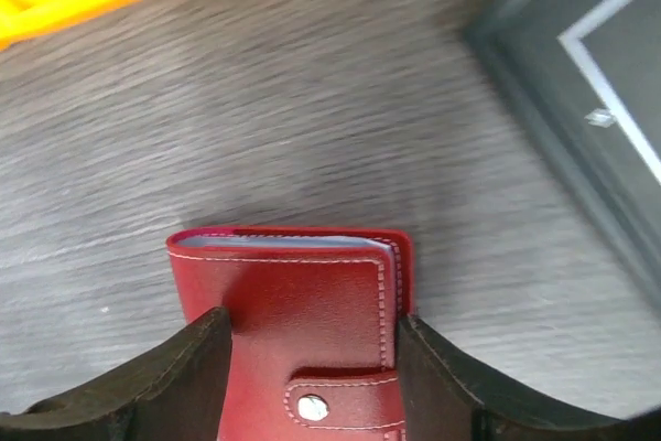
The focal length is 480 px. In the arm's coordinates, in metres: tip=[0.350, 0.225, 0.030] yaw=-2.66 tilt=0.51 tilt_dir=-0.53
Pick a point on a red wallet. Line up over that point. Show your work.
Red wallet: at (311, 286)
Where the gripper would land: (312, 319)
Offset right in the picture ≈ 0.001 m
Offset up in the picture ≈ 0.015 m
Picture right, in the arm's axes = (cos(yaw), sin(yaw)) = (cos(-2.66), sin(-2.66)) = (-0.886, -0.463)
Picture up, in the arm's axes = (-sin(yaw), cos(yaw)) = (0.463, -0.886)
Move = offset right × picture right + offset up × picture up = 0.001 × (-0.886, -0.463) + 0.015 × (0.463, -0.886) = (0.006, -0.014) m
Goal = tip + move = (0.350, 0.225) + (0.006, -0.014) = (0.356, 0.211) m
Length of the move = √(0.006² + (-0.014)²) = 0.015 m
Lined up before moving (within 0.02 m)? 0.015 < 0.02, so yes
